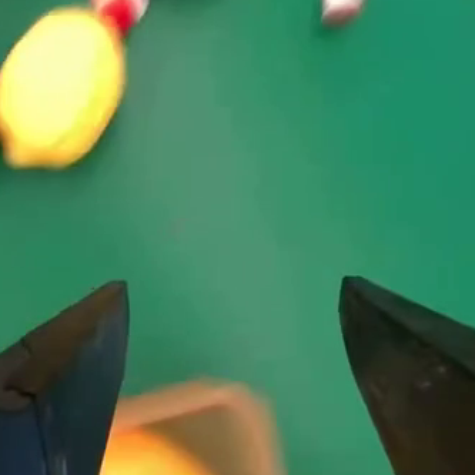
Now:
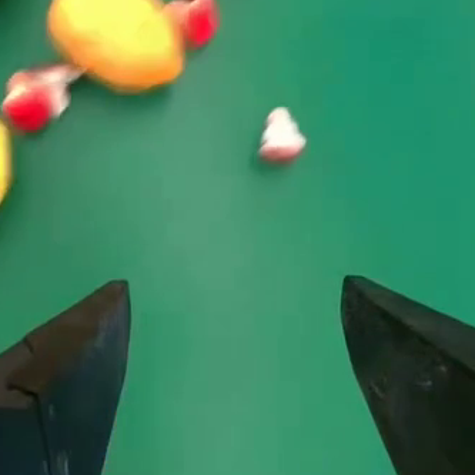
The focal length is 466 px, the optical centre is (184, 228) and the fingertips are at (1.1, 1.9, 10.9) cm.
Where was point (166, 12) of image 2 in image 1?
out of view
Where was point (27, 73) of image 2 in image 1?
out of view
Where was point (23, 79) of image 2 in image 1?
out of view
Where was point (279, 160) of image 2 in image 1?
[339, 22]
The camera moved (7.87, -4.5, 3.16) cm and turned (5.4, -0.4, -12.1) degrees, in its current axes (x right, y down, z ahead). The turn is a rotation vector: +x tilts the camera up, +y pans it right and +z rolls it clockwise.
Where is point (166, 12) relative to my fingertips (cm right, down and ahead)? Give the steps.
Same point in image 1: out of view, so can't triangulate
Estimated depth: about 30.6 cm
Right of the camera = (x - centre x) * depth / focal length = (166 - 184) * 30.6 / 466 = -1.2 cm
Down from the camera = (y - centre y) * depth / focal length = (12 - 228) * 30.6 / 466 = -14.2 cm
From the fingertips = (right, down, depth) - fingertips = (-1.2, -14.2, 30.6) - (1.1, 1.9, 10.9) = (-2.3, -16.1, 19.7) cm
Is that point where the fingertips would close? no
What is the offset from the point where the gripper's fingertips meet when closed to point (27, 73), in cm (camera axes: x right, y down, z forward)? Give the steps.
Same point in image 1: out of view, so can't triangulate
Estimated depth: about 27.6 cm
Right of the camera = (x - centre x) * depth / focal length = (27 - 184) * 27.6 / 466 = -9.3 cm
Down from the camera = (y - centre y) * depth / focal length = (73 - 228) * 27.6 / 466 = -9.2 cm
From the fingertips = (right, down, depth) - fingertips = (-9.3, -9.2, 27.6) - (1.1, 1.9, 10.9) = (-10.4, -11.1, 16.7) cm
Is that point where the fingertips would close? no
